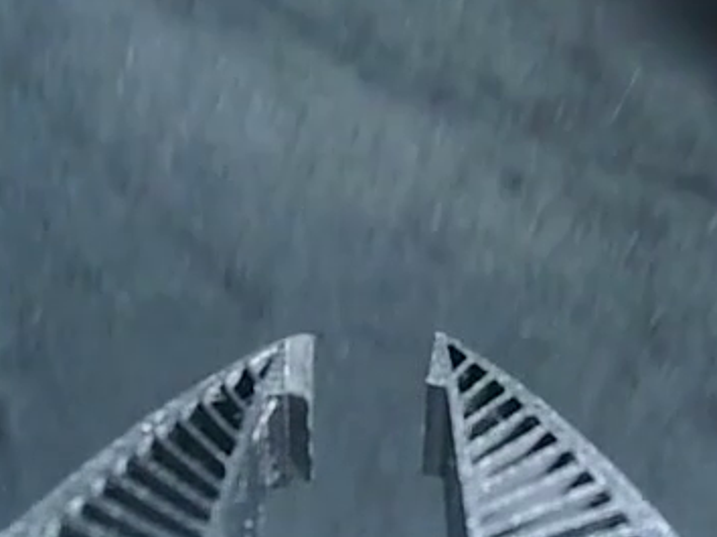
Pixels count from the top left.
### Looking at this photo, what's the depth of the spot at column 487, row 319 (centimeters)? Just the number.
16.9

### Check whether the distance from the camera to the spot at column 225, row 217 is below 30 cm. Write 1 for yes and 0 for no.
1

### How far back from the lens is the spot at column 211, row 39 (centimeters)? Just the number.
17.2

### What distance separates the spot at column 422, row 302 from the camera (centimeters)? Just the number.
16.7

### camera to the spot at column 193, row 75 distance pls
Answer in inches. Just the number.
6.7

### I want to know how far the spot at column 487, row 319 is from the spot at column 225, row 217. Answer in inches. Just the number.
2.0

